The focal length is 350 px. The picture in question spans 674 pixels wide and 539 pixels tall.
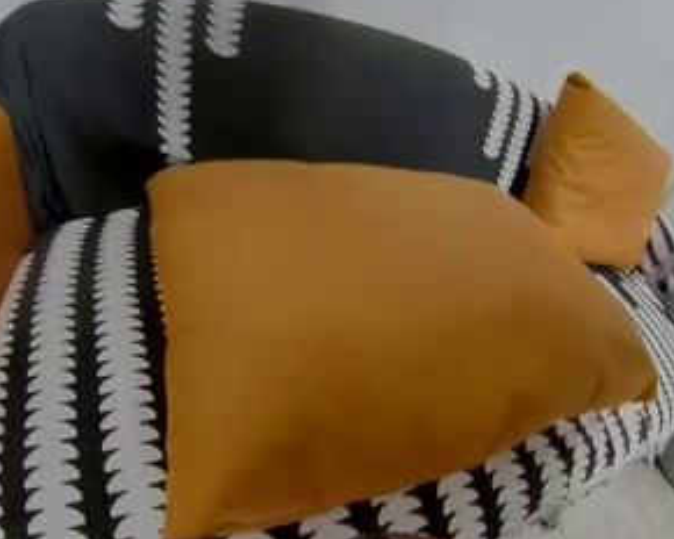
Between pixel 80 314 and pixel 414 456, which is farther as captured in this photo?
pixel 80 314

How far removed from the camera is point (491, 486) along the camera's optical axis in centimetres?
28.5

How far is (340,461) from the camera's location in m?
0.179

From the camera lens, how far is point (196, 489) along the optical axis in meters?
0.144

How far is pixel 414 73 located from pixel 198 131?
357 mm

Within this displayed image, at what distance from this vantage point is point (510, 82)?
0.700 meters

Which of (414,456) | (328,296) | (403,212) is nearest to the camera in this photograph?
(414,456)

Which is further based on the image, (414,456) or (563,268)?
(563,268)

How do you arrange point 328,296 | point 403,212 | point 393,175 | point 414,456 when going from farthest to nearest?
point 393,175 → point 403,212 → point 328,296 → point 414,456

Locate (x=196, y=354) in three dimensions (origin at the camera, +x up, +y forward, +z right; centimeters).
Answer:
(-4.9, 19.5, -8.4)

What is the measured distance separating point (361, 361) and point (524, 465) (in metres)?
0.243

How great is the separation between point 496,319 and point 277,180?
0.759 feet

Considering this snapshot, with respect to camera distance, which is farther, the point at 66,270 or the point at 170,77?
the point at 170,77

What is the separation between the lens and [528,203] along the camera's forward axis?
2.397 ft

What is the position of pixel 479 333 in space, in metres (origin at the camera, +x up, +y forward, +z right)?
(-0.045, 0.264, 0.110)

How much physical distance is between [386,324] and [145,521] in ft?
0.696

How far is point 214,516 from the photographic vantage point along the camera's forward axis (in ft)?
0.451

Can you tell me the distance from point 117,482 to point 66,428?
0.062m

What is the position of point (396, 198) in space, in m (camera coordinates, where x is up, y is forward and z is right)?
(0.072, 0.366, 0.059)

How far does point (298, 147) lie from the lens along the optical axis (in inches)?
21.68

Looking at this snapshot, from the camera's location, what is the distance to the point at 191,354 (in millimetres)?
196

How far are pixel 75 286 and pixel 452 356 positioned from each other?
0.356m

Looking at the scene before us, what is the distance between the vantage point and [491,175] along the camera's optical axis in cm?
73.8
